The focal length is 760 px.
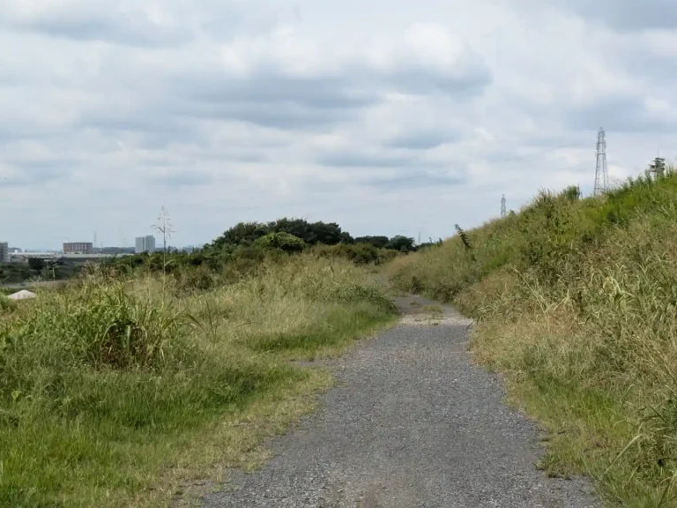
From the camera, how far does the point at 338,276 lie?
22540mm

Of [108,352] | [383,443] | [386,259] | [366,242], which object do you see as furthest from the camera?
[366,242]

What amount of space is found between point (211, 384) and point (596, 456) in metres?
4.32

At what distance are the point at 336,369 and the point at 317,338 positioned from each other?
299cm

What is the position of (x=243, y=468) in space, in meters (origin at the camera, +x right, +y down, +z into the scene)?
(-0.71, 1.61, 5.76)

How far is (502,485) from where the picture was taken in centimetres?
516

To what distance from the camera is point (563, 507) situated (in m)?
4.64

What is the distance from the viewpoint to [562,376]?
27.3 ft

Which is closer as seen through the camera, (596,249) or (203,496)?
(203,496)

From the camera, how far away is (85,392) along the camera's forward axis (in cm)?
726

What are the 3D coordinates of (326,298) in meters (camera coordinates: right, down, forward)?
(-0.30, 1.14, 19.49)

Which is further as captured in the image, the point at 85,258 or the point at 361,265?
the point at 361,265

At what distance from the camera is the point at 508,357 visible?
32.7 ft

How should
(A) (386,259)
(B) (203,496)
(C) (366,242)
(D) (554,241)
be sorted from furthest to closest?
1. (C) (366,242)
2. (A) (386,259)
3. (D) (554,241)
4. (B) (203,496)

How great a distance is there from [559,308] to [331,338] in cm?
481

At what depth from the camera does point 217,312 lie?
1515 centimetres

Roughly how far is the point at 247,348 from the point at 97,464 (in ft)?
20.1

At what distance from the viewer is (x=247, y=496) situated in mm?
5116

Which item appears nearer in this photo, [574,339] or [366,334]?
[574,339]

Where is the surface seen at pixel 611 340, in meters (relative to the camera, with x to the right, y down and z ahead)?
(2.98, 0.95, 8.22)

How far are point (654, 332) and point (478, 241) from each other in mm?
23445

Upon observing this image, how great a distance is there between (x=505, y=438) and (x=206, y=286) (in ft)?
58.7

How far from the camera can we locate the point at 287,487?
208 inches
